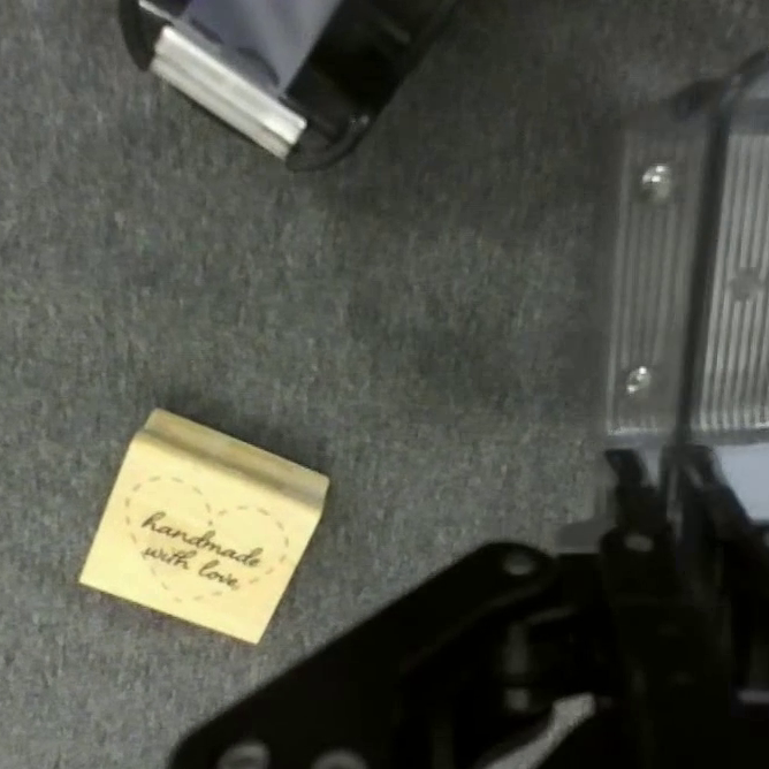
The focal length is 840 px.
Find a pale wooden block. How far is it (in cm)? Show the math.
Position in the image: (198, 537)
Opposite edges: (110, 492), (298, 566)
Apparent size = sqrt((298 - 110)^2 + (566 - 492)^2) = 202 px
Physical size: about 5.5 cm
Depth = focal length * physical size / apparent size = 840 * 5.5 / 202 = 22.9 cm
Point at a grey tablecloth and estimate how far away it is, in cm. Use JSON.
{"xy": [417, 288], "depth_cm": 23.1}
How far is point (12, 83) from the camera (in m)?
0.203
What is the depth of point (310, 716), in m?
0.090
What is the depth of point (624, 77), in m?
0.210
